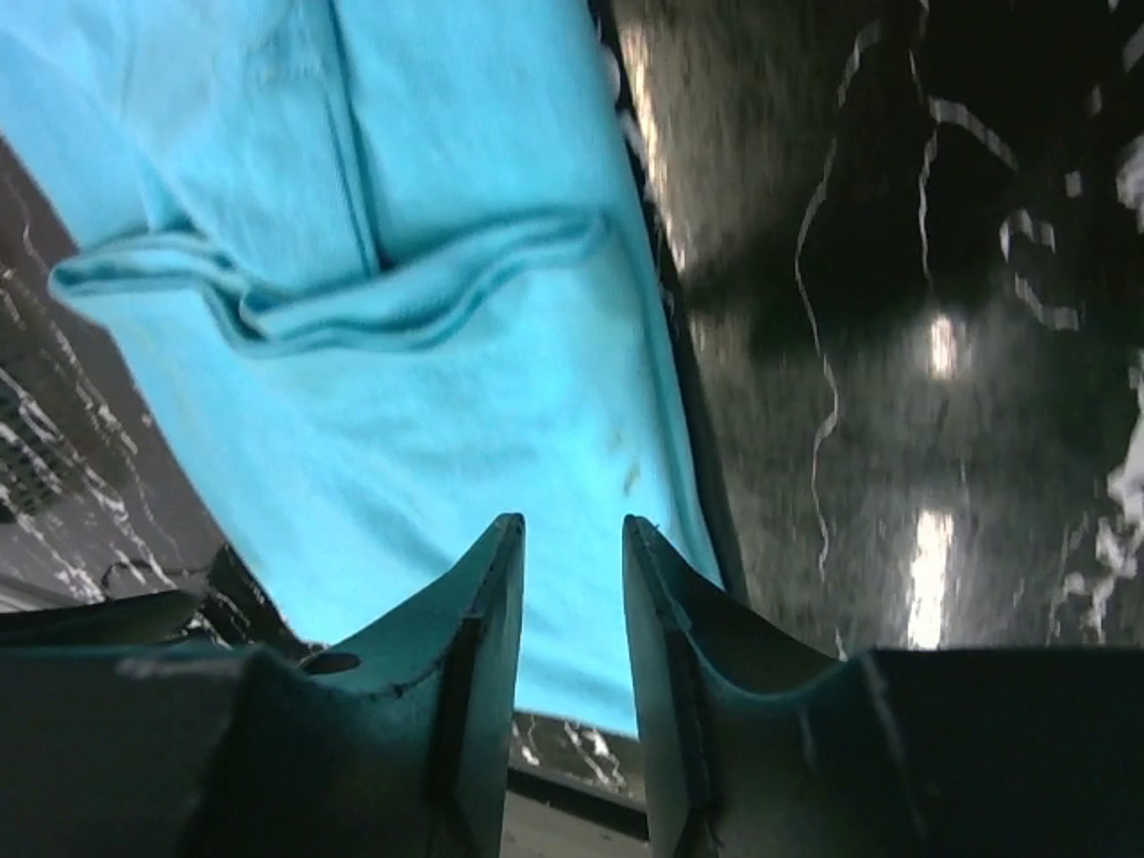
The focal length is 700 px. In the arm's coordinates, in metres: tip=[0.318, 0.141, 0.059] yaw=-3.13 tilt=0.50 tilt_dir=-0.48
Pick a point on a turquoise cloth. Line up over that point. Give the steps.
Turquoise cloth: at (363, 267)
Spot straight below the gripper: (632, 438)
Offset right in the picture ≈ -0.064 m
Offset up in the picture ≈ 0.040 m
Picture right, in the arm's axes = (cos(yaw), sin(yaw)) = (cos(-3.13), sin(-3.13)) = (-1.000, -0.012)
Picture up, in the arm's axes = (-sin(yaw), cos(yaw)) = (0.012, -1.000)
Move = offset right × picture right + offset up × picture up = -0.064 × (-1.000, -0.012) + 0.040 × (0.012, -1.000) = (0.064, -0.039) m
Goal = tip + move = (0.318, 0.141) + (0.064, -0.039) = (0.382, 0.102) m
Distance to move = √(0.064² + (-0.039)²) = 0.075 m
Lined up before the move (within 0.02 m)? 0.075 ≥ 0.02, so no
